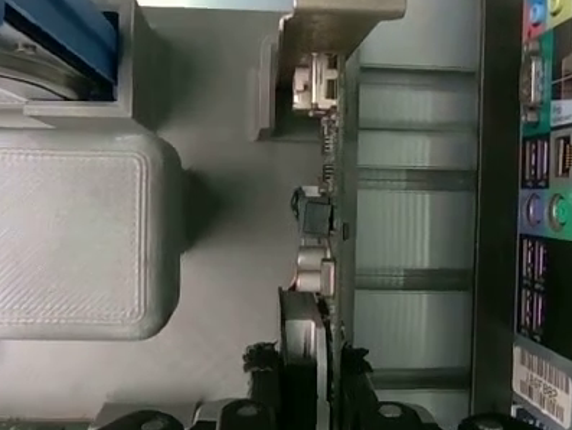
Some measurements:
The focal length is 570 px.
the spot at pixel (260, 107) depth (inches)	7.0
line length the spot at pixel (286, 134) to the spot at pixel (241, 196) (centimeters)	2.9
